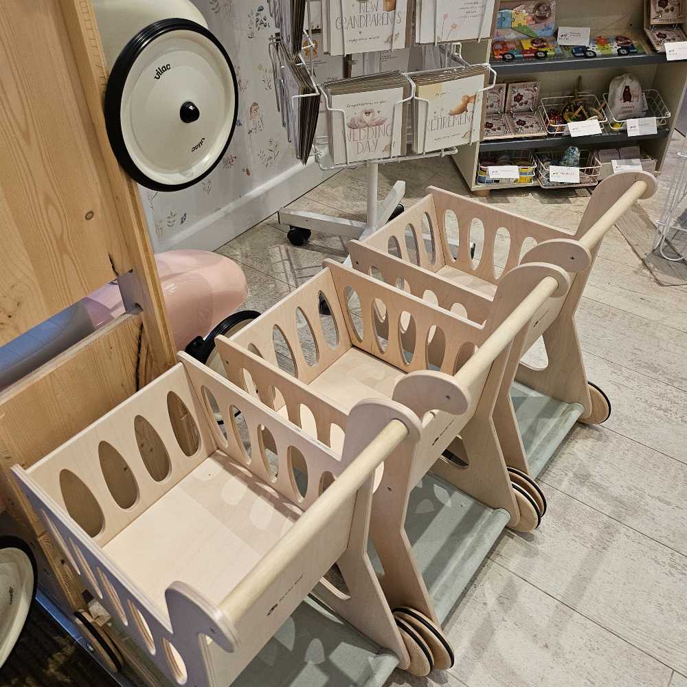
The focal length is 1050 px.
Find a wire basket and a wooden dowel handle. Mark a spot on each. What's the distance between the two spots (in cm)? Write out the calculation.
Wire basket: pixel (651, 111), depth ≈ 244.9 cm
Wooden dowel handle: pixel (312, 523), depth ≈ 111.9 cm
Difference in the image plane ≈ 105.4 cm
Depth difference = 244.9 - 111.9 = 133.0 cm
Distance = √(difference in the image plane² + depth difference²) = √(105.4² + 133.0²) = 169.7 cm
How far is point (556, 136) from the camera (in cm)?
242.7
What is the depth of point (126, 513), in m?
1.409
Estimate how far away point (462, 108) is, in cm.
188.2
